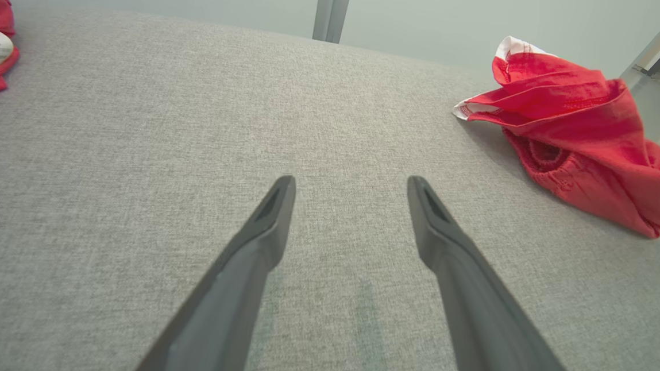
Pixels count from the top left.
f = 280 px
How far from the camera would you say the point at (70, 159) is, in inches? 6.1 in
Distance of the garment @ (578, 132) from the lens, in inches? 7.9 in
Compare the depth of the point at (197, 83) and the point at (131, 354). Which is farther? the point at (197, 83)
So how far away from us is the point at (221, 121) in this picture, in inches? 7.8 in
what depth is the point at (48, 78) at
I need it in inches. 7.6 in
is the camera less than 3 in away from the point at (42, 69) no
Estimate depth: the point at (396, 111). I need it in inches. 10.2 in
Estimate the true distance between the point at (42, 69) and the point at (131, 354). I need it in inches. 8.6 in
